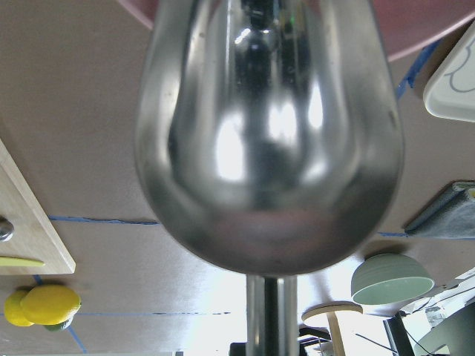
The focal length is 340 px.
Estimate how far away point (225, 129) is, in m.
0.090
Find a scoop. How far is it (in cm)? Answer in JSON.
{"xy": [269, 139], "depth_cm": 8.9}
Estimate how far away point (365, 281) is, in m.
0.553
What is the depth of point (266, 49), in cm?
8.7
